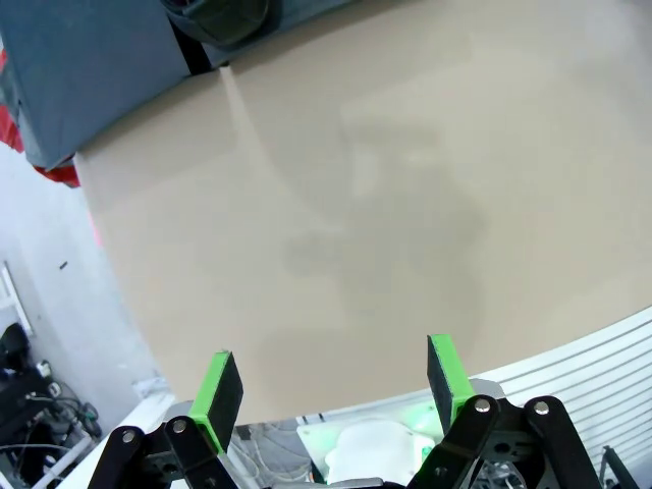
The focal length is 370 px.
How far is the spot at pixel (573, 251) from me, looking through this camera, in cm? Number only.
31.3
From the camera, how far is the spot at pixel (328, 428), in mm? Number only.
561
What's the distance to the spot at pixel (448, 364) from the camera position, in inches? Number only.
4.4
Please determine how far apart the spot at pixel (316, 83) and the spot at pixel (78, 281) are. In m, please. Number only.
1.833
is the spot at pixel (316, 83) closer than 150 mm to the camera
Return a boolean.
false
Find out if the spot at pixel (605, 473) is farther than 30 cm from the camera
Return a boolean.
true
